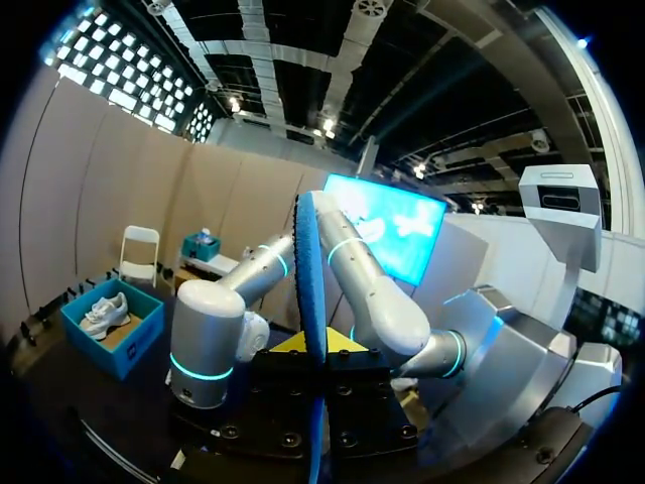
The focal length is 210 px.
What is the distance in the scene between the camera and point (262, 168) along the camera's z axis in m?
2.234

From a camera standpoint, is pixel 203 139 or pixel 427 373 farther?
pixel 203 139

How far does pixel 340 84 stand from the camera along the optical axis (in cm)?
360.0

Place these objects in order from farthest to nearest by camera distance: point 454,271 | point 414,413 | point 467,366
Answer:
point 454,271 > point 414,413 > point 467,366

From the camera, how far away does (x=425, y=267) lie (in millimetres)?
1411

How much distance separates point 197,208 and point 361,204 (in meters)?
1.995

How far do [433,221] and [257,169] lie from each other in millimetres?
1891

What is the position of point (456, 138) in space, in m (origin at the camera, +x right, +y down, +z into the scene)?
(3.474, -2.783, 4.156)

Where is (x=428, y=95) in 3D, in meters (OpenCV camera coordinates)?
(2.218, -3.116, 3.140)

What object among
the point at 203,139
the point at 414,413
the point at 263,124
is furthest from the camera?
the point at 263,124

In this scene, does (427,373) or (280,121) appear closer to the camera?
(427,373)

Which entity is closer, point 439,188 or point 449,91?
point 449,91

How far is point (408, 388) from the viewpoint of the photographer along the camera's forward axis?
1869 mm

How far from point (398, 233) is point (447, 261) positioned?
1108 millimetres

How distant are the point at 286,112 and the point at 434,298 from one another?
20.212 ft

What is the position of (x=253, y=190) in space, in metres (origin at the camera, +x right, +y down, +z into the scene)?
(-0.759, -0.639, 2.259)

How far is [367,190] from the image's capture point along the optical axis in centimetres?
164.8

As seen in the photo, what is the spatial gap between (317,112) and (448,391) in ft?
21.048

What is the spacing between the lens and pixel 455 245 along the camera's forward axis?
2.108 metres

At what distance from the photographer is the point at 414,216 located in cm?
144.7

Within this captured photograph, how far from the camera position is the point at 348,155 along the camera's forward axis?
6.769m

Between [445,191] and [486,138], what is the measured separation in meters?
3.173

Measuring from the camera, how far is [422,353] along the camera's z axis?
14.14 inches
